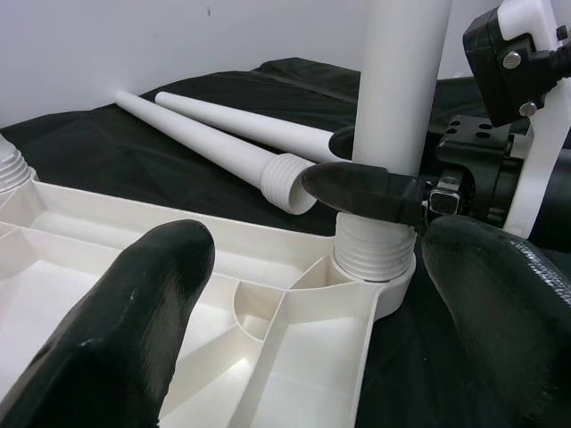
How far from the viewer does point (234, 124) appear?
1.631ft

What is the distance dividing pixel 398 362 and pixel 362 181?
12.7 centimetres

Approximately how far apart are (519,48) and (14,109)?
0.627m

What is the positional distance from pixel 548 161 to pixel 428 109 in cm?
6.0

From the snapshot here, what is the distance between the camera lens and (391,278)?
0.231 metres

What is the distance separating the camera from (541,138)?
145 millimetres

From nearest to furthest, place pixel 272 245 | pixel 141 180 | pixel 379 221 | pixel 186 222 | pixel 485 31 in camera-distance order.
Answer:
pixel 186 222 < pixel 485 31 < pixel 379 221 < pixel 272 245 < pixel 141 180

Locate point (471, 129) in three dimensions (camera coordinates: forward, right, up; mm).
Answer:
(185, 93, 43)

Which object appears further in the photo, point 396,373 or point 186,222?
point 396,373

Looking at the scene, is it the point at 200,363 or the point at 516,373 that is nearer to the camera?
the point at 516,373

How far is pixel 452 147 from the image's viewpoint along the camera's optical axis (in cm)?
17.7

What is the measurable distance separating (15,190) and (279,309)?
0.261m

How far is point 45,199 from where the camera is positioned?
343 mm

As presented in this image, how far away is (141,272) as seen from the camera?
6.8cm

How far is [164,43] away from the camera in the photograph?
0.620 m

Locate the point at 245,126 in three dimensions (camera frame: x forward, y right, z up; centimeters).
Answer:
(48.4, -5.9, 11.7)

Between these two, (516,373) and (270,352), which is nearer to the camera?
(516,373)

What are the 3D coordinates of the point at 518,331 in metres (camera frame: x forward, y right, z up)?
(0.065, 0.041, -0.021)

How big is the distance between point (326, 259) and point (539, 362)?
0.657 feet

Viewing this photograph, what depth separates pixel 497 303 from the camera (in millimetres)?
71

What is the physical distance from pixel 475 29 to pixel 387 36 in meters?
0.041

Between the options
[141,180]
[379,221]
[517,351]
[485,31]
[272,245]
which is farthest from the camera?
[141,180]

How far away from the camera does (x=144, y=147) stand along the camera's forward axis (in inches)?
19.17
